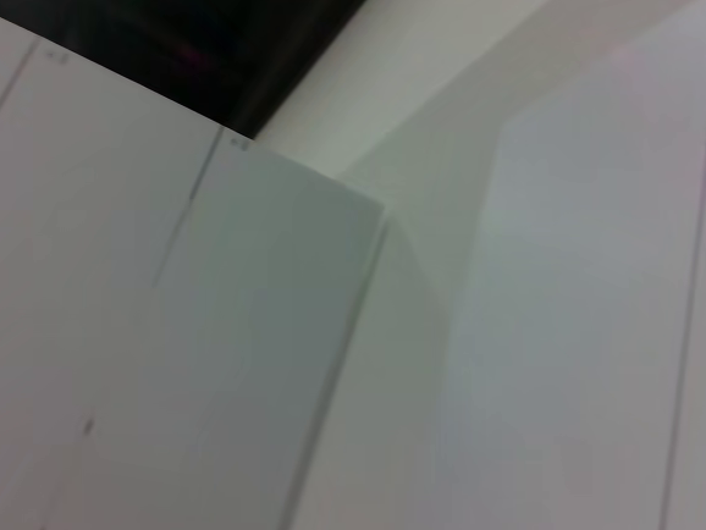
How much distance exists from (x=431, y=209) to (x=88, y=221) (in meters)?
0.586

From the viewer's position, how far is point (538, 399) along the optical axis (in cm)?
80.4

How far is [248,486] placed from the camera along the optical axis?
1.268 meters

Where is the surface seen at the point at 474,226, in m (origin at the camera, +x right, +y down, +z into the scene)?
(0.180, -0.057, 1.093)

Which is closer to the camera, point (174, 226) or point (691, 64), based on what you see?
point (691, 64)

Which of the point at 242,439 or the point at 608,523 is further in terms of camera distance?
the point at 242,439

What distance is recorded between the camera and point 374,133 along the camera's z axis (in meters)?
1.702

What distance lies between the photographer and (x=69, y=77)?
1311mm

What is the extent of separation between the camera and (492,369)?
0.902m

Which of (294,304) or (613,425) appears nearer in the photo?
(613,425)

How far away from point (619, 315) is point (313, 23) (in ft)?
6.639

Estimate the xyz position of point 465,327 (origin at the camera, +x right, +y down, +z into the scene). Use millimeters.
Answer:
(153, 85, 999)

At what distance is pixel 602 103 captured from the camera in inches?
36.34

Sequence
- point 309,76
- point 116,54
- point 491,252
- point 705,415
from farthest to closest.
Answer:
1. point 116,54
2. point 309,76
3. point 491,252
4. point 705,415

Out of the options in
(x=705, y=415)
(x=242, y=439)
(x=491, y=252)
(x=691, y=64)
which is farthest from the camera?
(x=242, y=439)

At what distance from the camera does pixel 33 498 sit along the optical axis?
1.153 m

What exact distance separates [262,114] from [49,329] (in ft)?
5.769

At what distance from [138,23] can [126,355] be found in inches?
115.97

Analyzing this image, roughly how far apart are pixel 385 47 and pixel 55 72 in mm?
865

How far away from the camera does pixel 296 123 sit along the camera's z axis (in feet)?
8.030

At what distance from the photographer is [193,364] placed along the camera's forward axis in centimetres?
128.1

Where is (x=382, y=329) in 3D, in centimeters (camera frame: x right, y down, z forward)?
(5.1, 10.9, 124.8)

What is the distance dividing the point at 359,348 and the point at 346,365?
48 millimetres
